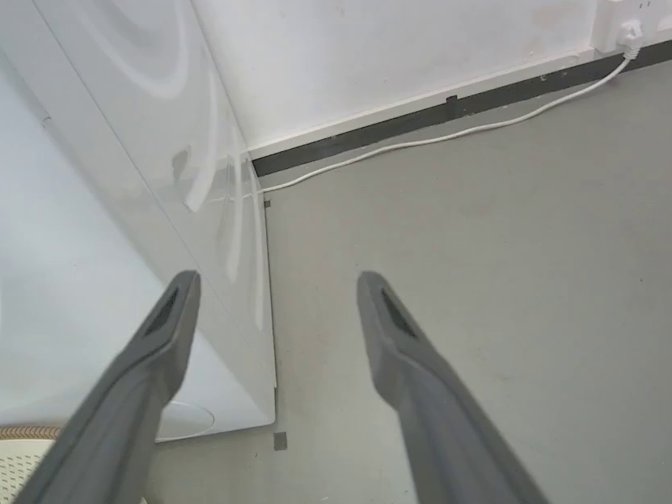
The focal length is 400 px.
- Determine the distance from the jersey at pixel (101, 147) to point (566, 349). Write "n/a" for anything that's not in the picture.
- n/a
